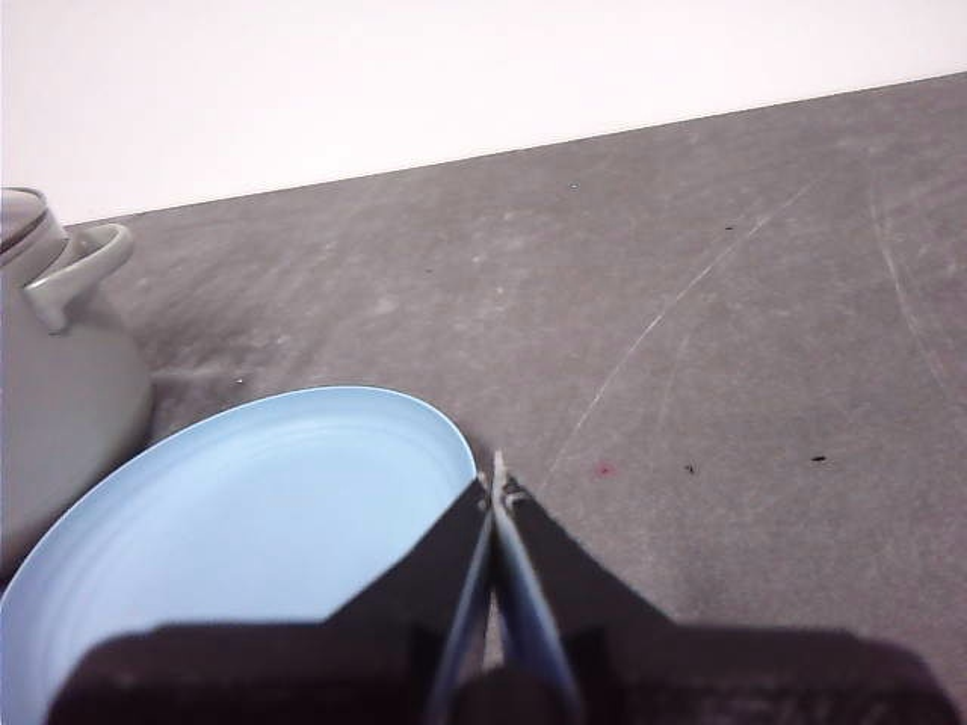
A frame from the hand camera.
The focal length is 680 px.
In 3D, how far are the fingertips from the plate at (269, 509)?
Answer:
Approximately 22.5 centimeters
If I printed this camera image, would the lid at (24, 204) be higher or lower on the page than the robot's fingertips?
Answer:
Higher
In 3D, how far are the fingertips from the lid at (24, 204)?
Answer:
Approximately 35.8 centimeters
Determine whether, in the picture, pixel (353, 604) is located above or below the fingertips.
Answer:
Below
